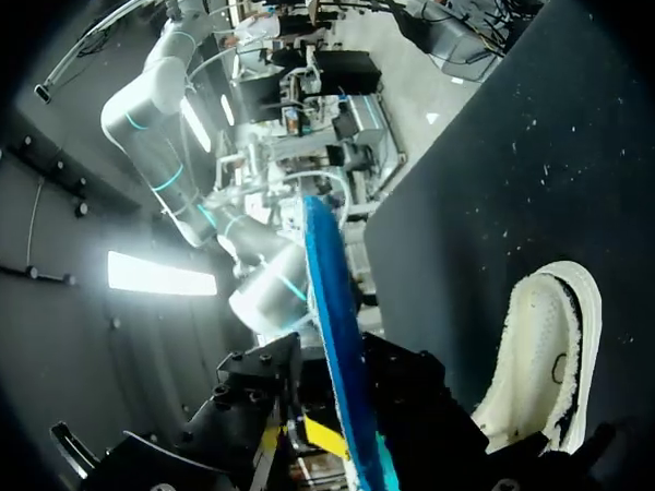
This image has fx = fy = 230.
What is the distance between the camera and the spot at <378, 64>?
A: 8.2 feet
B: 5.3 feet
Answer: B
Measure the straight-line distance from the spot at <255, 68> to the spot at <414, 272>.
A: 20.2 feet
B: 10.8 feet
C: 5.8 feet
Answer: A
how far the spot at <378, 64> from the spot at <340, 73>
A: 1.8 feet
B: 3.6 feet
C: 2.5 feet
D: 1.3 feet
Answer: D
Where along the depth axis is the spot at <340, 73>, counting from the camera?
A: 2.9 feet
B: 5.3 feet
Answer: B
What's the distance from my viewpoint to the spot at <229, 332>?
A: 10.9 feet
B: 44.4 feet
C: 27.8 feet
D: 17.4 feet
Answer: D
Hey, which is nearer the camera, the spot at <481, 289> or the spot at <255, 68>?
A: the spot at <481, 289>
B: the spot at <255, 68>
Answer: A
